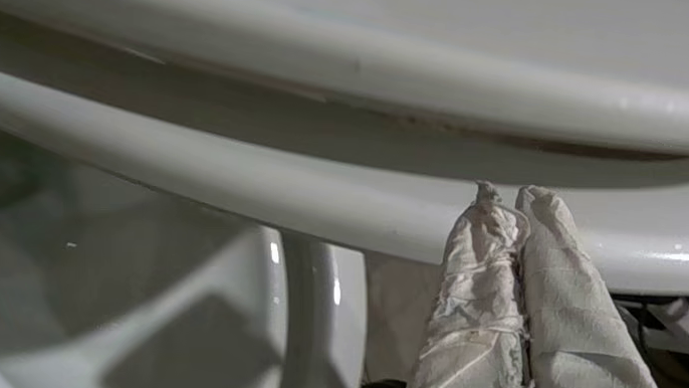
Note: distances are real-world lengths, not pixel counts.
- Give me the direct distance from the point at (319,307) to the point at (268,323).
- Approximately 6.2 cm.
- Give me the depth of the point at (97,268).
- Approximately 59.9 cm.
- distance the point at (145,377) and the point at (169,352)
- Approximately 2.8 cm.
- I'd like the distance from the camera to the point at (220,357).
- Approximately 59.5 cm.
- how far is the point at (97,268) from the point at (220,357) in real life
- Approximately 12.9 cm.
- Give me the range from the camera to the point at (319,307).
- Approximately 58.2 cm.
- please estimate depth for the point at (262,280)
- Approximately 62.4 cm.
- Say the depth of the point at (169,352).
- Approximately 59.0 cm.
